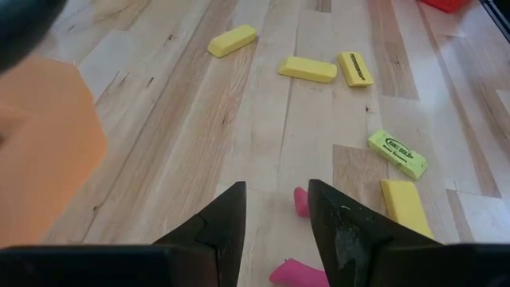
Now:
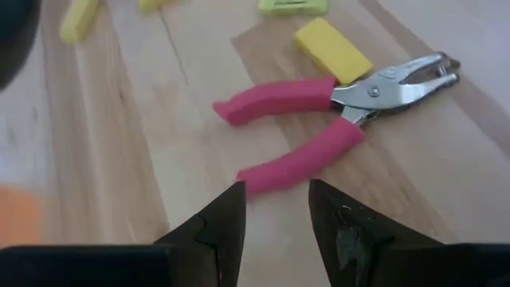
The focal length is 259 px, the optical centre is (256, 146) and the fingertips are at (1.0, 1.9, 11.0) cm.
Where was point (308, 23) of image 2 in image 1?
[401, 180]
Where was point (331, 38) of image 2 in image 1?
[413, 205]
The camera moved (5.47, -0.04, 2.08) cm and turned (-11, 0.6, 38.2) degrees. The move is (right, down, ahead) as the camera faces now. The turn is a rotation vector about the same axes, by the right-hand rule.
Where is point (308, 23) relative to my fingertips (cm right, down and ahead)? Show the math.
Match in image 1: (401, 180)
Lens distortion: small
Without the rotation = (401, 180) rotated by (11, -0.6, -38.2) degrees = (375, 35)
Parallax in x = 375 - 308 = 67 px
Pixels from centre = 375 - 256 = 119 px
Depth = (focal length * move right - pixels from centre * move ahead) / parallax = (259 * 5.47 - 119 * 2.08) / 67 = (1416.73 - 247.52) / 67 = 1169.21 / 67 = 17.5 cm
Right of the camera = (x - centre x) * depth / focal length = (308 - 256) * 17.5 / 259 = 3.5 cm
Down from the camera = (y - centre y) * depth / focal length = (23 - 146) * 17.5 / 259 = -8.3 cm
Offset = (right, down, depth) - fingertips = (3.5, -8.3, 17.5) - (1.0, 1.9, 11.0) = (2.5, -10.2, 6.5) cm
Between the fingers? no
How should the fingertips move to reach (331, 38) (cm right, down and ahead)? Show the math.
Match in image 1: (413, 205)
Lens distortion: small
Without the rotation = (413, 205) rotated by (11, -0.6, -38.2) degrees = (398, 49)
Parallax in x = 398 - 331 = 67 px
Pixels from centre = 398 - 256 = 142 px
Depth = (focal length * move right - pixels from centre * move ahead) / parallax = (259 * 5.47 - 142 * 2.08) / 67 = (1416.73 - 295.36) / 67 = 1121.37 / 67 = 16.7 cm
Right of the camera = (x - centre x) * depth / focal length = (331 - 256) * 16.7 / 259 = 4.8 cm
Down from the camera = (y - centre y) * depth / focal length = (38 - 146) * 16.7 / 259 = -7.0 cm
Offset = (right, down, depth) - fingertips = (4.8, -7.0, 16.7) - (1.0, 1.9, 11.0) = (3.8, -8.9, 5.7) cm
Between the fingers? no
